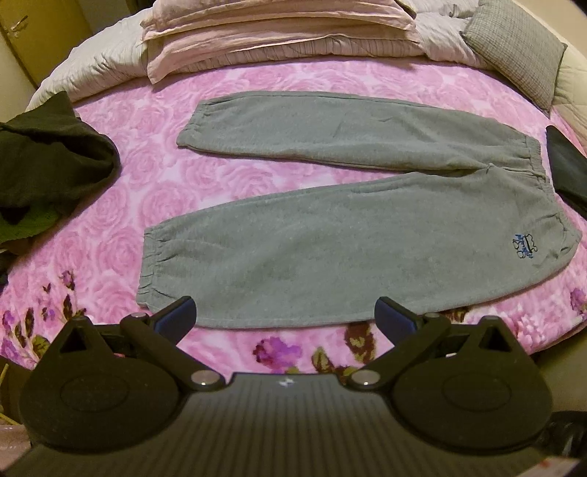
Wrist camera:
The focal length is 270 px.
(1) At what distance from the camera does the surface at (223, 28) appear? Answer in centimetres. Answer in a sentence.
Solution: The surface at (223, 28) lies at roughly 50.7 cm from the camera.
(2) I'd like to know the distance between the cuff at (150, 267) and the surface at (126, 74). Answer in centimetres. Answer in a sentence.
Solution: The cuff at (150, 267) and the surface at (126, 74) sit about 61.9 cm from each other.
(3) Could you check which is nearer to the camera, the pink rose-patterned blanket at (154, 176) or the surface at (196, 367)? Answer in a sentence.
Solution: In this photo, of the pink rose-patterned blanket at (154, 176) and the surface at (196, 367), the one closer to the camera is the surface at (196, 367).
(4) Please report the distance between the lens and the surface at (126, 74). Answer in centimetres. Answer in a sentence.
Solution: The estimated depth of the surface at (126, 74) from the camera is 57.6 cm.
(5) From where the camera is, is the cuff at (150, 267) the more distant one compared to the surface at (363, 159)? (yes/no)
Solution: no
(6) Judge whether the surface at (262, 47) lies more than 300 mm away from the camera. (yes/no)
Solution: yes
